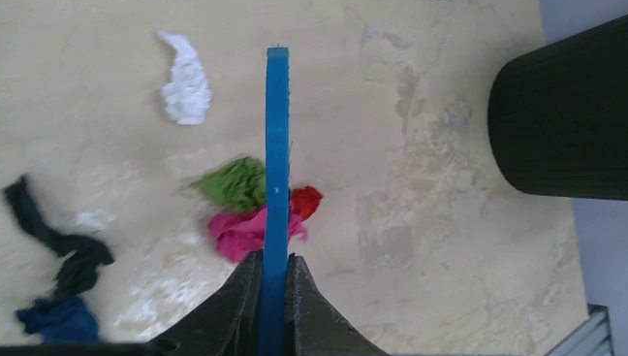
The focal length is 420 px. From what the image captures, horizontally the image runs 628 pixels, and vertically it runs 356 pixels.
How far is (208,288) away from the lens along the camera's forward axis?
0.327 m

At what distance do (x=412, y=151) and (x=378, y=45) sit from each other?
0.117 m

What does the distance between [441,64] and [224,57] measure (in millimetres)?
261

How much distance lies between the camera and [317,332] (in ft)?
0.262

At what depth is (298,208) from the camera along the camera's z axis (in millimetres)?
356

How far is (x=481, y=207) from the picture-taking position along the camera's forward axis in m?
0.511

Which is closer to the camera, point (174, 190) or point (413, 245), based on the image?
point (174, 190)

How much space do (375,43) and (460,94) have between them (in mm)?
135

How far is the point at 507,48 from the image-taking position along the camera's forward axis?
55.3cm

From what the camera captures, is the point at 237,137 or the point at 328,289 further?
the point at 328,289

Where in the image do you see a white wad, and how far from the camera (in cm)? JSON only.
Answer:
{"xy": [186, 82], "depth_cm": 31.6}

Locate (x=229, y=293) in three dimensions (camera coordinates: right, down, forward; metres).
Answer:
(-0.021, 0.029, 0.102)

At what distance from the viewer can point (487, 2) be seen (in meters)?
0.535

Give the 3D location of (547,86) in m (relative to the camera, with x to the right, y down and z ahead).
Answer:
(0.255, -0.099, 0.467)

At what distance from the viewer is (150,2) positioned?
31.4 cm

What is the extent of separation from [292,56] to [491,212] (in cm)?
31.9

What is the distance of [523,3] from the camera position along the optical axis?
57.7 centimetres

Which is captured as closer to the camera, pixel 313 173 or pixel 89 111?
pixel 89 111
